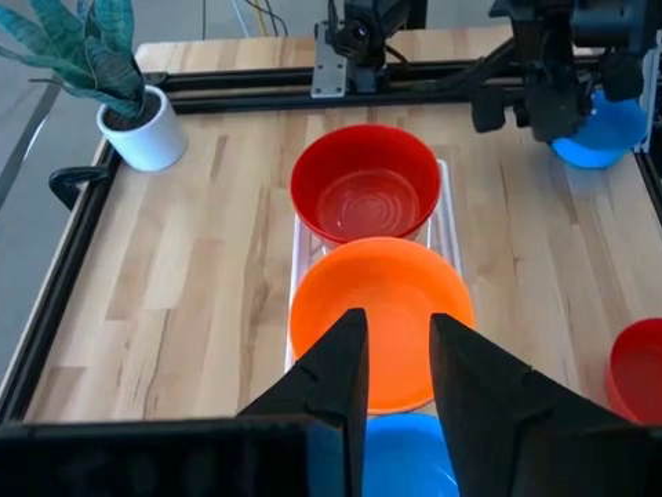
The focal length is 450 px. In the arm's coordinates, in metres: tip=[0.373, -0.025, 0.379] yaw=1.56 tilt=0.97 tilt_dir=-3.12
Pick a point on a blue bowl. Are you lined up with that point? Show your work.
Blue bowl: at (403, 463)
Spot straight below the gripper: (396, 477)
Gap right in the picture ≈ 0.005 m
Gap up in the picture ≈ 0.007 m
Picture right, in the arm's axes = (cos(yaw), sin(yaw)) = (cos(1.56), sin(1.56)) = (0.011, 1.000)
Picture up, in the arm's axes = (-sin(yaw), cos(yaw)) = (-1.000, 0.011)
Move = gap right × picture right + gap up × picture up = 0.005 × (0.011, 1.000) + 0.007 × (-1.000, 0.011) = (-0.007, 0.005) m
New position = tip + move = (0.373, -0.025) + (-0.007, 0.005) = (0.366, -0.020) m
Length of the move = √((-0.007)² + 0.005²) = 0.009 m
Lined up (within 0.02 m)? 0.009 < 0.02, so yes
